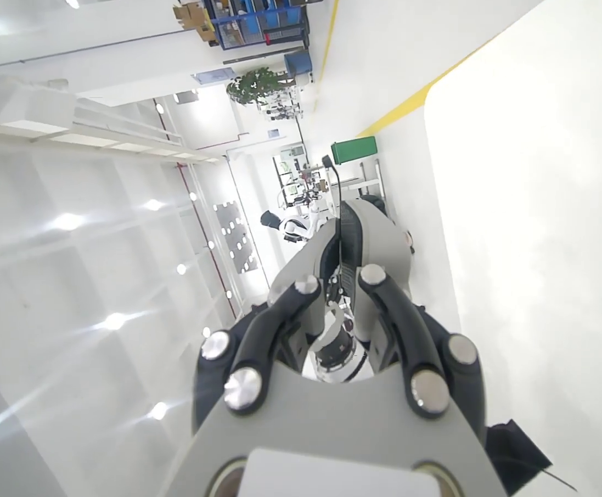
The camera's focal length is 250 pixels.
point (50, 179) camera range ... 424.8 centimeters
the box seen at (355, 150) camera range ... 248.9 centimeters
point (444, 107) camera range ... 33.4 centimeters
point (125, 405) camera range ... 478.4 centimeters
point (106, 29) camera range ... 430.3 centimeters
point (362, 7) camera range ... 183.7 centimeters
